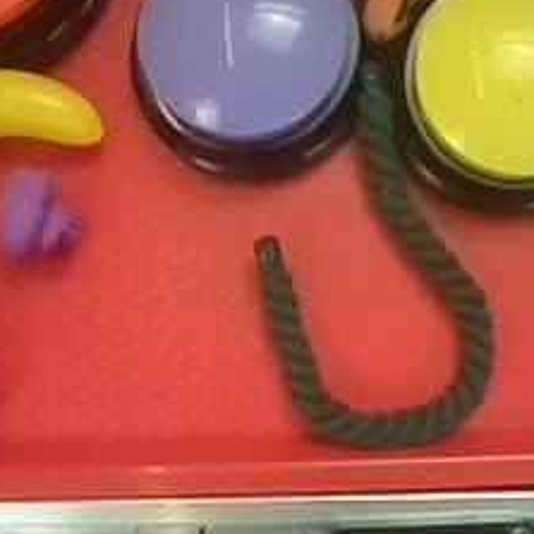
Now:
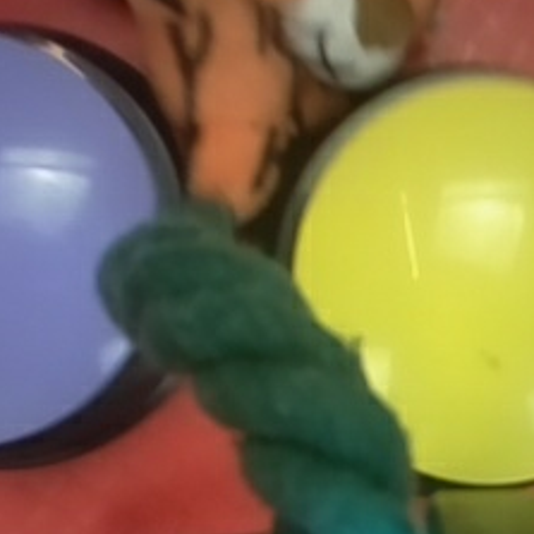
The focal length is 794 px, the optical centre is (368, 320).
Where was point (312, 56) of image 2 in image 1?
out of view
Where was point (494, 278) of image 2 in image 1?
[519, 67]
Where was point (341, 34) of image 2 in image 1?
out of view
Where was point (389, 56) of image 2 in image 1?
out of view
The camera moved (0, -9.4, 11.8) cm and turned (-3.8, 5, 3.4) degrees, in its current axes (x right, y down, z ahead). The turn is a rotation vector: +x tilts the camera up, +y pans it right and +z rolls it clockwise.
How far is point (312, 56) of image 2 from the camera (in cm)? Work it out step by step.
Match in image 1: out of view, so can't triangulate
Depth by eye: about 13.2 cm
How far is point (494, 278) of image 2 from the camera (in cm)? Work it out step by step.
Match in image 1: (519, 67)
Lens distortion: small
With the camera's turn undone = (519, 67) rotated by (3.8, -5, -3.4) degrees = (434, 4)
Disparity in y = 4 - 278 = -274 px
Pixels from centre = 4 - 320 = -316 px
Depth = (focal length * move down - pixels from centre * move ahead) / disparity = (794 * (-9.4) - (-316) * 11.8) / (-274) = (-7463.6 - (-3728.8)) / (-274) = -3734.8 / (-274) = 13.6 cm
